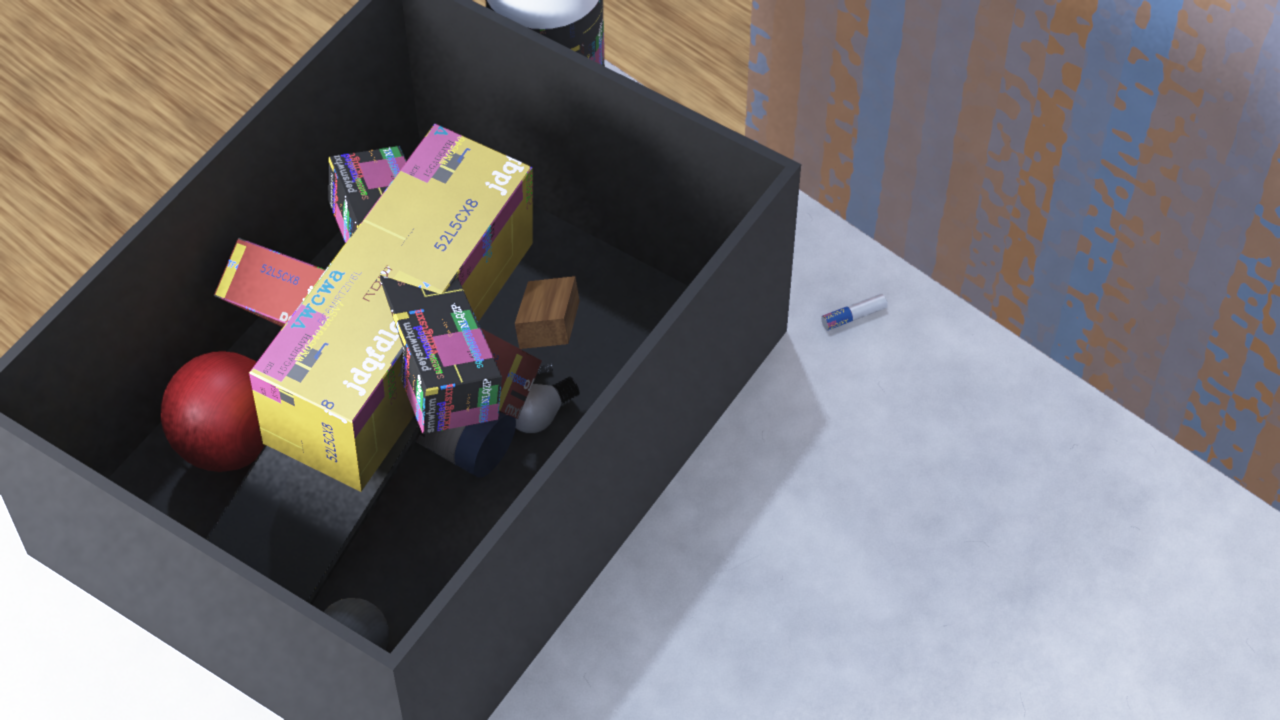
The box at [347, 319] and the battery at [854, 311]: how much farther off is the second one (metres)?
0.2 m
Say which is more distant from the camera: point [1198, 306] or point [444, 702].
point [1198, 306]
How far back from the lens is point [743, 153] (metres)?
1.4 m
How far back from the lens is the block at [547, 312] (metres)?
1.4 m
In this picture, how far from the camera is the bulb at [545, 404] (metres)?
1.4 m
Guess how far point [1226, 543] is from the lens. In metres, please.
1.4 m
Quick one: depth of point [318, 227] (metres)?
1.5 m
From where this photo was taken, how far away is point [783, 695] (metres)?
1.3 m
